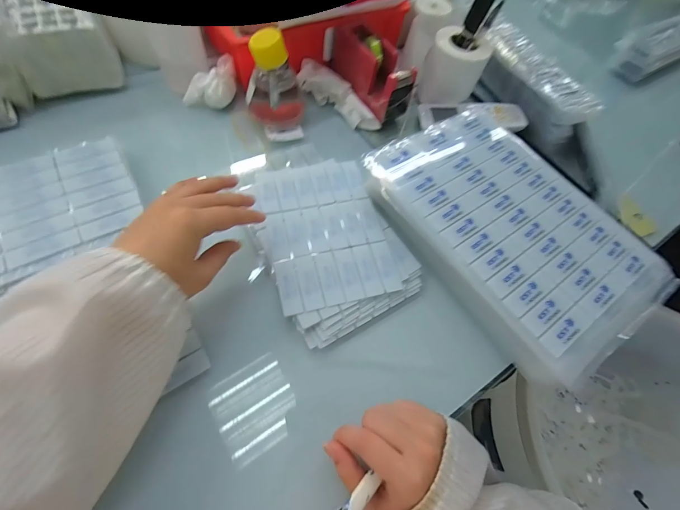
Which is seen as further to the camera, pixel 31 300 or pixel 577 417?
pixel 577 417

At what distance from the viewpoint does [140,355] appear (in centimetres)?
21.0

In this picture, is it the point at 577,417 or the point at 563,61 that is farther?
the point at 563,61

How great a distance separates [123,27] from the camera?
1.477 feet

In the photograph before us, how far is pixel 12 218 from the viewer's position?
1.012 feet

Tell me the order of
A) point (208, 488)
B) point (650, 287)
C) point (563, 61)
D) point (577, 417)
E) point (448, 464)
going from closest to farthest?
point (448, 464), point (208, 488), point (650, 287), point (577, 417), point (563, 61)

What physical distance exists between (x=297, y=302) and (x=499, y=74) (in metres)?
0.484

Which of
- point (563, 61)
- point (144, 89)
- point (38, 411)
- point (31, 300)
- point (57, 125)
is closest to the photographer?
point (38, 411)

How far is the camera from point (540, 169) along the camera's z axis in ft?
1.268

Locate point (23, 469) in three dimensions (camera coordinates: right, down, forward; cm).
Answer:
(-16.4, 11.1, 16.3)

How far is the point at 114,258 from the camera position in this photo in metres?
0.210

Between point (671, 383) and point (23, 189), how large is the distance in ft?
3.806

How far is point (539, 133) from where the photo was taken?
0.469 m

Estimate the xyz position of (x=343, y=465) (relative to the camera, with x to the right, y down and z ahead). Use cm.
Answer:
(0.3, 16.8, 25.0)

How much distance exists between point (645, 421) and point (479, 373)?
2.535 ft

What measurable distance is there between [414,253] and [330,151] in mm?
182

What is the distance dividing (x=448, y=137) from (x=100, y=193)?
1.322 ft

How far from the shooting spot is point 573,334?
0.940 ft

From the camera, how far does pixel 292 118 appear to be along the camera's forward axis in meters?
0.454

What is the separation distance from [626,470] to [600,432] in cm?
9.9

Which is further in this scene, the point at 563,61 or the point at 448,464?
the point at 563,61

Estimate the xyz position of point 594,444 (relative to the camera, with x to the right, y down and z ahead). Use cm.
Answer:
(65.6, 48.9, 80.8)

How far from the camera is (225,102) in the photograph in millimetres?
440
